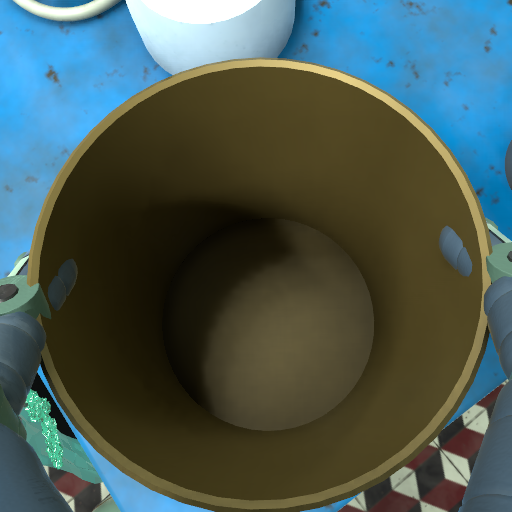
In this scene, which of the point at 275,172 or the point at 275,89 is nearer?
the point at 275,89

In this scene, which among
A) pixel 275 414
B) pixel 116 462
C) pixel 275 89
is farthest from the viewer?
pixel 275 414

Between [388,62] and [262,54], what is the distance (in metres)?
0.079

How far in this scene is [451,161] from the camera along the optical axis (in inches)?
3.17

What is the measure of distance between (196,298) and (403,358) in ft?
0.263

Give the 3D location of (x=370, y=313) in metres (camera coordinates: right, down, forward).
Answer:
(0.041, 0.020, 0.162)

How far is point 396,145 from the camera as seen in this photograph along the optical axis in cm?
9.2

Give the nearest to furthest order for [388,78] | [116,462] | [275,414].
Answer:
[116,462], [275,414], [388,78]

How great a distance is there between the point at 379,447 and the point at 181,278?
106mm

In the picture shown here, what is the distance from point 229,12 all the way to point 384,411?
21.3cm

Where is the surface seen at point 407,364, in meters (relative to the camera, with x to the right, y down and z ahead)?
(0.035, 0.025, 0.106)

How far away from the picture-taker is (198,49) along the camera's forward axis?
24.9 cm

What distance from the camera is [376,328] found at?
6.16 inches

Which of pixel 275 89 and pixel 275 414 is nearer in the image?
pixel 275 89

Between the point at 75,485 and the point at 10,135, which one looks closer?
the point at 10,135

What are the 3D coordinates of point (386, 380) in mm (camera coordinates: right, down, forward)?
(34, 32, 117)

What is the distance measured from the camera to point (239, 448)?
11.4 centimetres

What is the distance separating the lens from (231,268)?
16.9 cm

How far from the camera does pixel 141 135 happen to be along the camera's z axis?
0.095m

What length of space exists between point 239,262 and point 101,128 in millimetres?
90

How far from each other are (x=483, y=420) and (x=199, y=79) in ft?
3.495

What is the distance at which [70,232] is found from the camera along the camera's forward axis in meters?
0.090

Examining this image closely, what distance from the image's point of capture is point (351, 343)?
16.0cm
